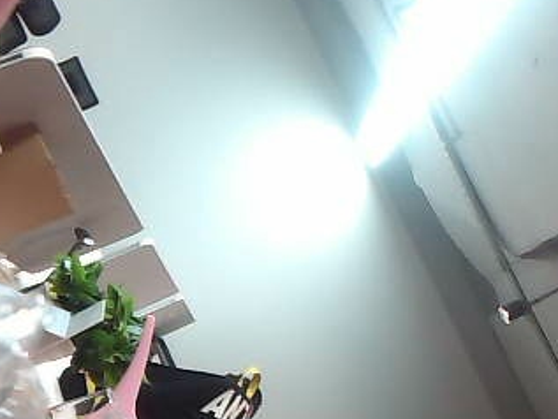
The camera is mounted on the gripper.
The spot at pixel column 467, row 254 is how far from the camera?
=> Approx. 5.040 metres
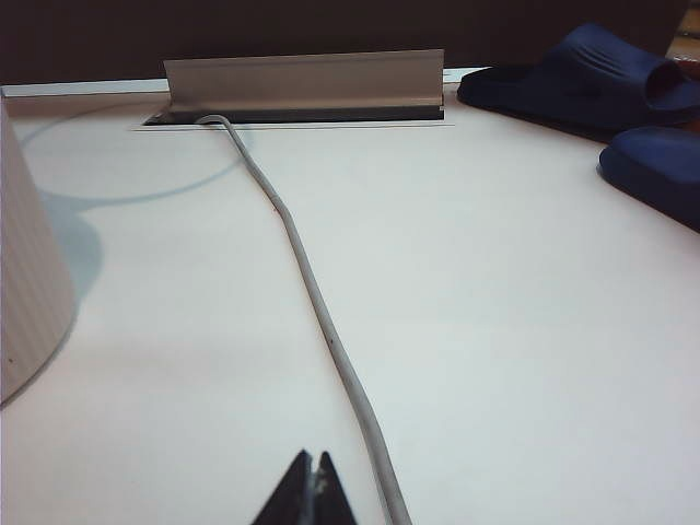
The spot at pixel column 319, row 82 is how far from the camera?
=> Approx. 0.651 metres
